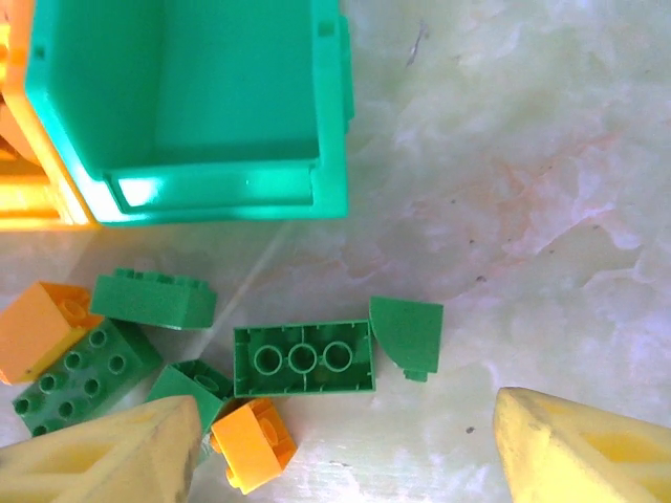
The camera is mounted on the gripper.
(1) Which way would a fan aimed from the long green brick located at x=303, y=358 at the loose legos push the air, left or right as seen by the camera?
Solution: Left.
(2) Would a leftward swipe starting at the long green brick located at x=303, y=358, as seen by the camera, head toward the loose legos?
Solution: Yes.
